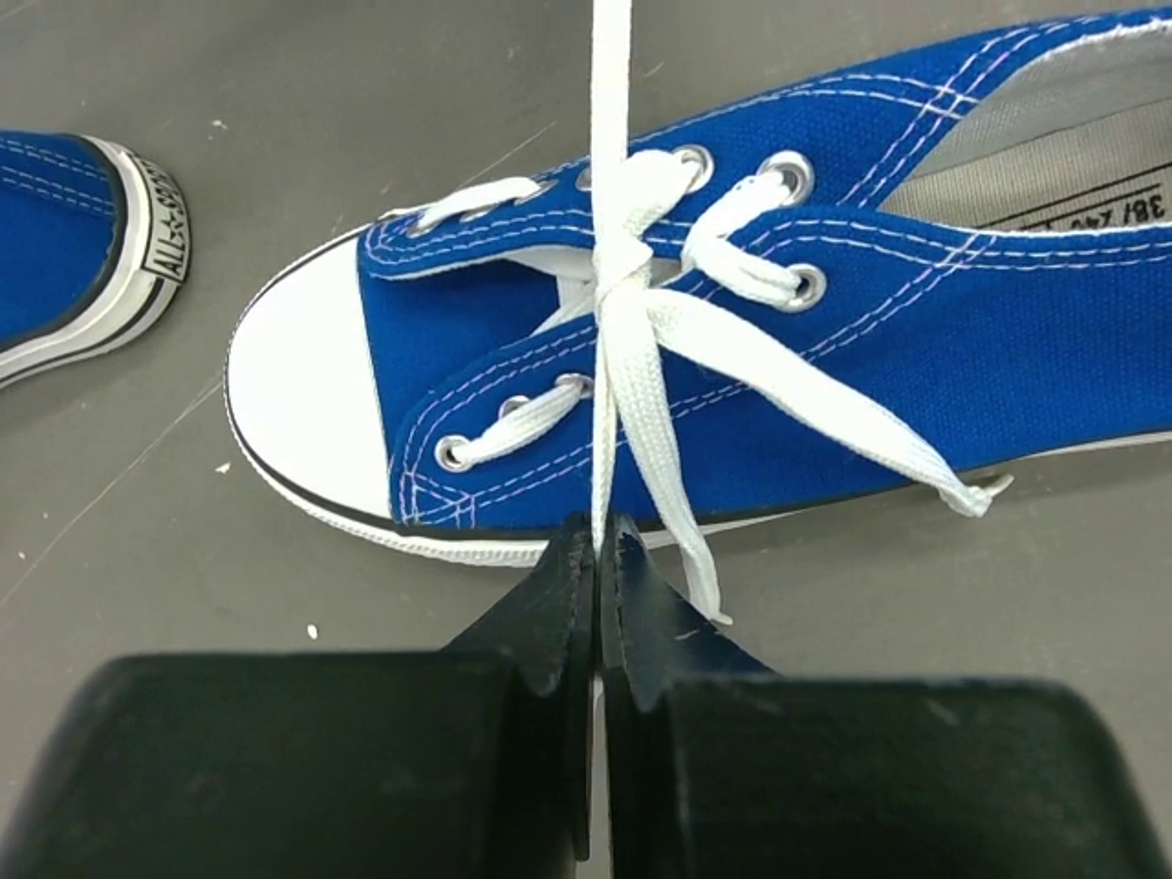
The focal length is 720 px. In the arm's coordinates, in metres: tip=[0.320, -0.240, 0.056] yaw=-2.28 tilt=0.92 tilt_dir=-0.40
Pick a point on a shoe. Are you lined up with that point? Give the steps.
Shoe: at (96, 233)
Where the gripper would land if it went straight down: (657, 513)
Offset right in the image ≈ -0.160 m
Offset up in the image ≈ 0.081 m
Image right, in the arm's axes = (cos(yaw), sin(yaw)) = (cos(-2.28), sin(-2.28)) = (-0.651, -0.759)
Image up, in the arm's axes = (-sin(yaw), cos(yaw)) = (0.759, -0.651)
Move = offset right * image right + offset up * image up = -0.160 * (-0.651, -0.759) + 0.081 * (0.759, -0.651) = (0.166, 0.069) m
Target = tip + move = (0.320, -0.240) + (0.166, 0.069) = (0.486, -0.171) m
Distance to move = sqrt(0.166^2 + 0.069^2) = 0.180 m
Lined up (within 0.02 m)? 0.180 >= 0.02, so no
